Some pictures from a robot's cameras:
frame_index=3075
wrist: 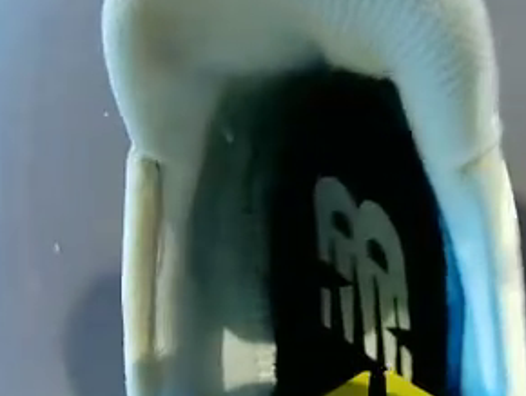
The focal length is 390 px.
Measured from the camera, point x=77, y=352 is 0.158 m away.
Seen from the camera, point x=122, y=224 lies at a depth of 0.159 m.
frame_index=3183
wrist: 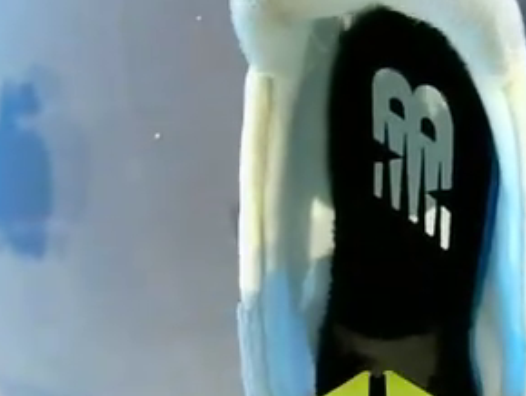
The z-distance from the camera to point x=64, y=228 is 0.250 m.
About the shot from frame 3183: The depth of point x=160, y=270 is 0.222 m.
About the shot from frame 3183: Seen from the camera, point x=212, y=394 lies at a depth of 0.235 m.
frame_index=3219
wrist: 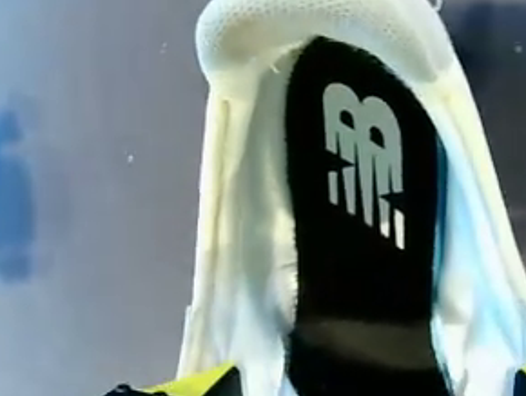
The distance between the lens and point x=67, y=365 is 0.277 m.
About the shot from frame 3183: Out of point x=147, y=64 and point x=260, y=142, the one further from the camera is point x=147, y=64.
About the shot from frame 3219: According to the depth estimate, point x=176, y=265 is 0.215 m from the camera.
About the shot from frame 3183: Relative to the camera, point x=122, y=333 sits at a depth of 0.252 m.
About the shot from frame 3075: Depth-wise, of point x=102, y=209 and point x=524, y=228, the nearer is point x=524, y=228.
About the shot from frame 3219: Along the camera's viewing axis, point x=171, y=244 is 0.213 m out.
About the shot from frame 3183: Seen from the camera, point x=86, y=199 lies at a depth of 0.234 m.
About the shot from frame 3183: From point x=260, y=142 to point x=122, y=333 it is 0.218 m.
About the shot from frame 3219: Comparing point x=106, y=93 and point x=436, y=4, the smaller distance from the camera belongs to point x=436, y=4.
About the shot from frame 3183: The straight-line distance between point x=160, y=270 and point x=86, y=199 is 0.071 m.
